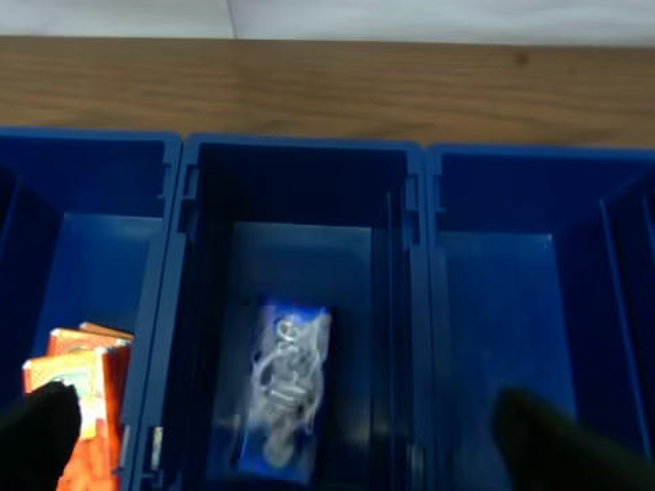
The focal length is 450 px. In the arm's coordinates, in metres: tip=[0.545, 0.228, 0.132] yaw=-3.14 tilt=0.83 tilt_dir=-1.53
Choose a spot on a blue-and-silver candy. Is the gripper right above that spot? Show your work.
Blue-and-silver candy: at (291, 358)
Going straight down, the gripper lands at: (301, 395)
Gap right in the image ≈ -0.005 m
Gap up in the image ≈ 0.017 m
Image right, in the arm's axes = (cos(yaw), sin(yaw)) = (cos(-3.14), sin(-3.14)) = (-1.000, -0.002)
Image up, in the arm's axes = (-sin(yaw), cos(yaw)) = (0.002, -1.000)
Move = gap right · image right + gap up · image up = -0.005 · (-1.000, -0.002) + 0.017 · (0.002, -1.000) = (0.005, -0.017) m
Target = tip + move = (0.545, 0.228) + (0.005, -0.017) = (0.550, 0.211) m
Distance to move = √(0.005² + (-0.017)²) = 0.018 m
Lined up (within 0.02 m)? 0.018 < 0.02, so yes
